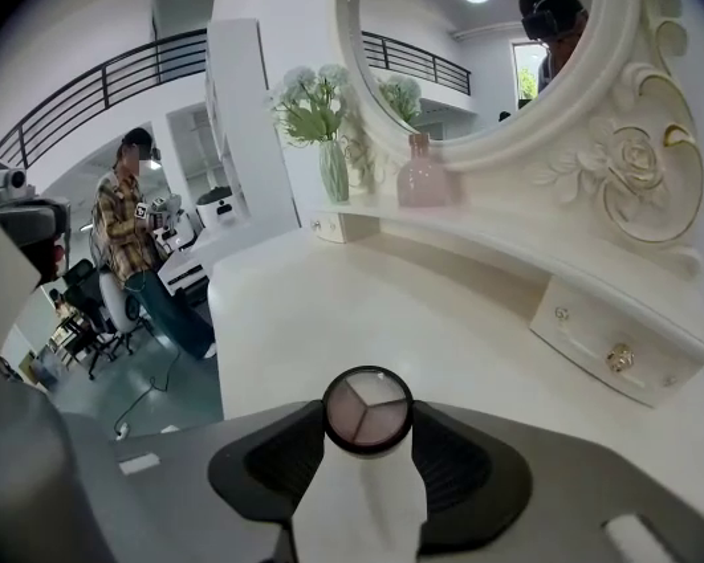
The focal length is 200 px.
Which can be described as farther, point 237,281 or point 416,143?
point 237,281

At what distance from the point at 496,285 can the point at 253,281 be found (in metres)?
0.43

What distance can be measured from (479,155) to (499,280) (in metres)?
0.18

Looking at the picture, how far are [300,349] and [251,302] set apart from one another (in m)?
0.17

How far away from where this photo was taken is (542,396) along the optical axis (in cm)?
10.6

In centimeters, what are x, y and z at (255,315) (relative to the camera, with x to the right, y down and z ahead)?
(-14.9, 5.1, 29.1)

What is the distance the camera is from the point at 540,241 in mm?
146

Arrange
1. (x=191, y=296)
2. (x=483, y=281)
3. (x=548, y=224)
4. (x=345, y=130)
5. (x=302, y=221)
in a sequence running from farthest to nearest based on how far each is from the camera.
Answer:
1. (x=191, y=296)
2. (x=302, y=221)
3. (x=345, y=130)
4. (x=483, y=281)
5. (x=548, y=224)

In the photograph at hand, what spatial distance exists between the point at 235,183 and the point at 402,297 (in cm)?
176.4

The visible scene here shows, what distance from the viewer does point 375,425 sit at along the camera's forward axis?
0.09 m

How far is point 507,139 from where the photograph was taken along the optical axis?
186 millimetres

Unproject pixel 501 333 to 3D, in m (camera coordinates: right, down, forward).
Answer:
(0.157, 0.052, 0.172)

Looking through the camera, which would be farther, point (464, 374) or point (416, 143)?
point (416, 143)

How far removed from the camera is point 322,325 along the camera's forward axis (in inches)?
9.57

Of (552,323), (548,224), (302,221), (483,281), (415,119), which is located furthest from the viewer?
(302,221)

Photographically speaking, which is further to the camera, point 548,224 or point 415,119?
point 415,119

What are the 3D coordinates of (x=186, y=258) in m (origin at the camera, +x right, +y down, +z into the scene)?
(-0.939, -0.143, 0.975)

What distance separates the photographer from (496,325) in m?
0.18

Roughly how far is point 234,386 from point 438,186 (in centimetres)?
37.4

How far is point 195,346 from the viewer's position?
125.4 centimetres

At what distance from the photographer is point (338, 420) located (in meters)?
0.09

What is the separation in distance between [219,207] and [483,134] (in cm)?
244.3

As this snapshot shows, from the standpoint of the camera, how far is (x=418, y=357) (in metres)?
0.18
